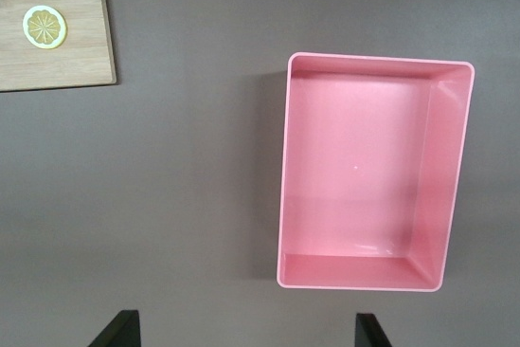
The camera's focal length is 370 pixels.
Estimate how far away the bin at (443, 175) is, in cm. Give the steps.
Physical size ≈ 25.3 cm
Edge pixels: (283, 169), (458, 179)
Size in the image = √((458 - 283)² + (179 - 169)²) = 175 px
Depth = focal length · physical size / size in the image = 370 · 25.3 / 175 = 53.5 cm
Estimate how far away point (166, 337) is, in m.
0.646
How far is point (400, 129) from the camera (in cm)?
57.6
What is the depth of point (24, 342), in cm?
64.2
